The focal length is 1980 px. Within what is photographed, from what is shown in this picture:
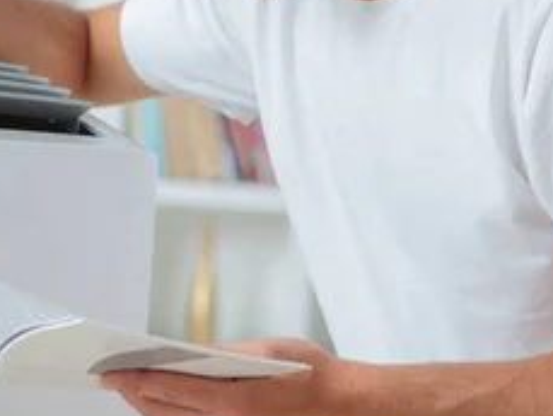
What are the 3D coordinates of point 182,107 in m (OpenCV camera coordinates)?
(-0.19, -0.20, 3.95)

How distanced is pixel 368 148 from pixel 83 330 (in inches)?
23.7

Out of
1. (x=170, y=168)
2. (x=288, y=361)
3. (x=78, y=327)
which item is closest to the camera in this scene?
(x=78, y=327)

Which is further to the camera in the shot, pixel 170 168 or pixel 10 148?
pixel 170 168

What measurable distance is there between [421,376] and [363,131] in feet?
1.01

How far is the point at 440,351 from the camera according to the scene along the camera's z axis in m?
1.64

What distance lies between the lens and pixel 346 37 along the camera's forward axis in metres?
1.64

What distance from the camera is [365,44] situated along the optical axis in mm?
1621

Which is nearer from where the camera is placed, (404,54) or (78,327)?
(78,327)

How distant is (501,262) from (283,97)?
0.26 metres

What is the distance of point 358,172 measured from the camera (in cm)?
165

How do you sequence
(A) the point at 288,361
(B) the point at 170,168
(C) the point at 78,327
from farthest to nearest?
(B) the point at 170,168 → (A) the point at 288,361 → (C) the point at 78,327

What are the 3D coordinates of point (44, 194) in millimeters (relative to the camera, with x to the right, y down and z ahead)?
(-154, -9, 1309)

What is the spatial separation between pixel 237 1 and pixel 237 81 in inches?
4.1

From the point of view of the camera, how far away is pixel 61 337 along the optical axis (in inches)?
42.4

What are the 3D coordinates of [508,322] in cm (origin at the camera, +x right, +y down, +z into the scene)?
(19, 9, 161)

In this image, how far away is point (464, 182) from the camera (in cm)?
157

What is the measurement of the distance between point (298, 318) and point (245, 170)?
0.31 meters

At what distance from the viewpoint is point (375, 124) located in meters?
1.62

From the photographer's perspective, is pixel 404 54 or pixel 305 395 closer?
pixel 305 395

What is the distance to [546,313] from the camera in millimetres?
1607

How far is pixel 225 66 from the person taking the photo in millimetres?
1863

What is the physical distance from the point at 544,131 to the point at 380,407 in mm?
264
